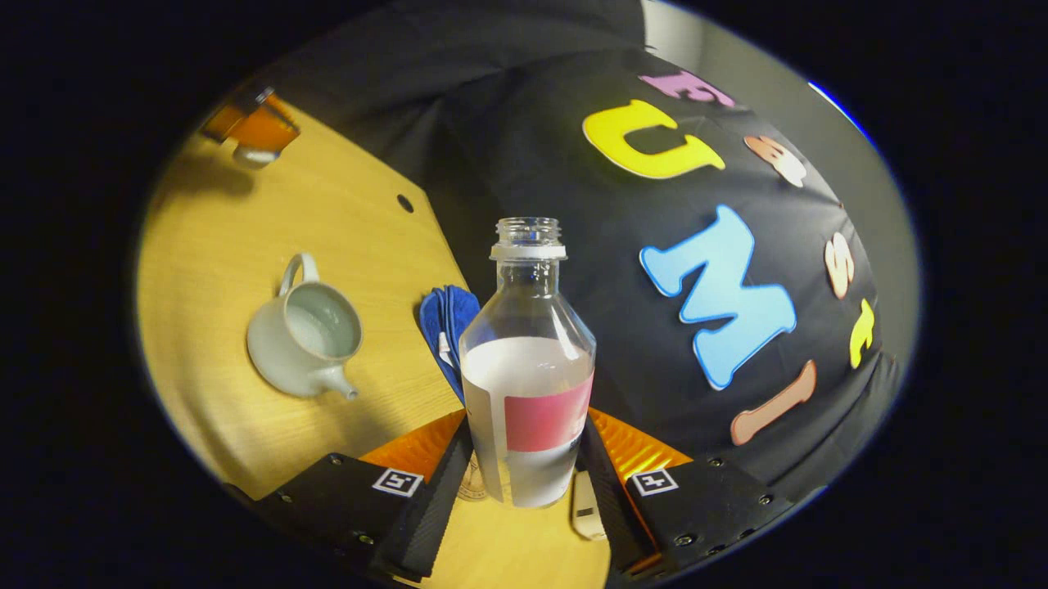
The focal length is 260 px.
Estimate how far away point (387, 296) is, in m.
0.261
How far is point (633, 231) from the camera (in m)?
0.385
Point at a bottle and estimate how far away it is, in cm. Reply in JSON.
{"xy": [526, 342], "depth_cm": 8.3}
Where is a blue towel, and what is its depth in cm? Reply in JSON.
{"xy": [449, 307], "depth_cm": 30.1}
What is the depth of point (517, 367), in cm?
7.9
